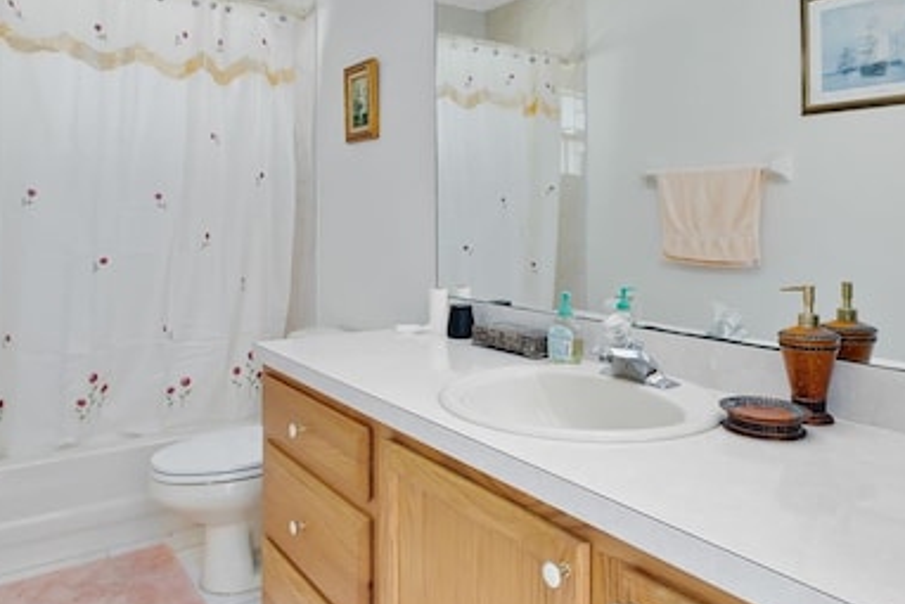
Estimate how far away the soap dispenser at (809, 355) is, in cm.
109.8
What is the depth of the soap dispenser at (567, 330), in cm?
154.4
